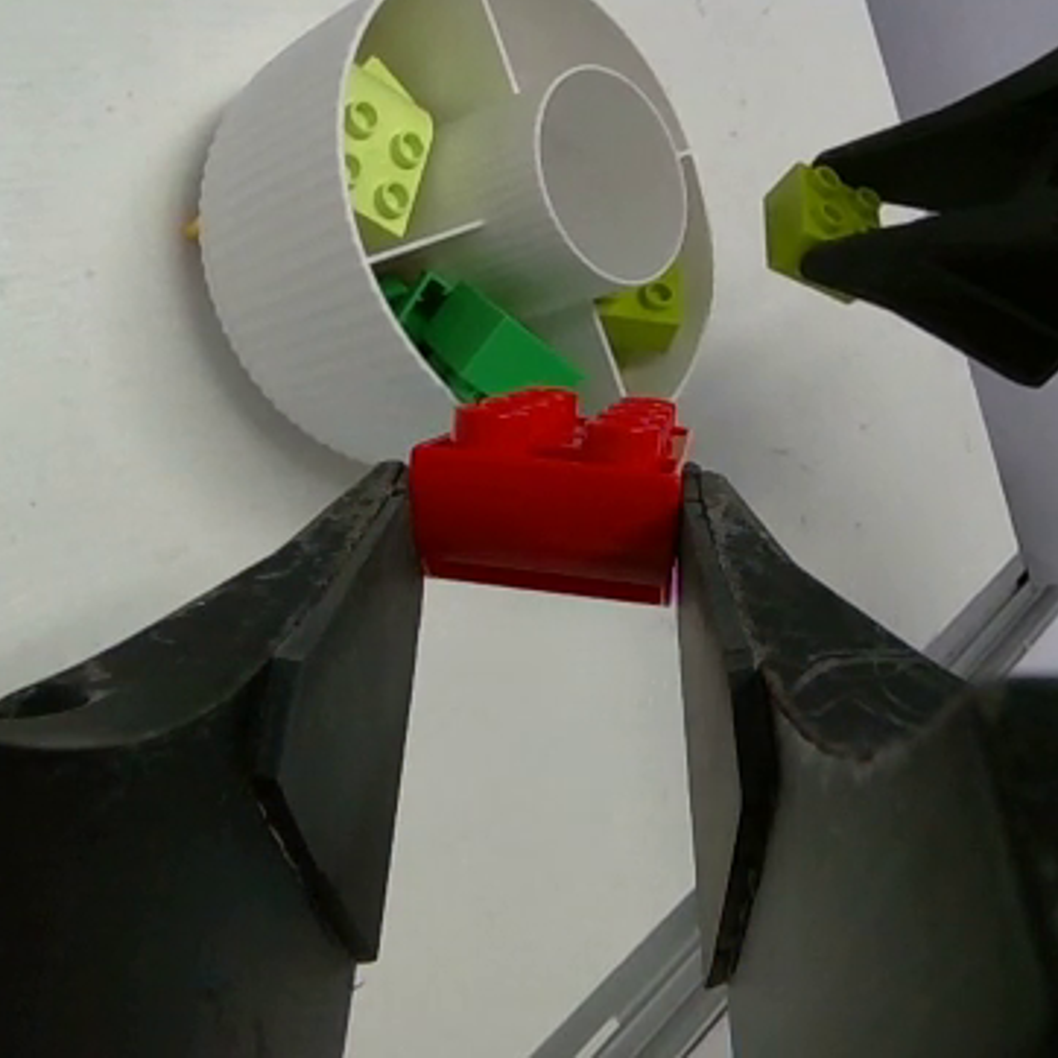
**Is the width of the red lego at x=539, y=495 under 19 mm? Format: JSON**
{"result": false}

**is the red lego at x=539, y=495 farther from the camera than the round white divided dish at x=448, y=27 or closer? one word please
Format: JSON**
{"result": "closer"}

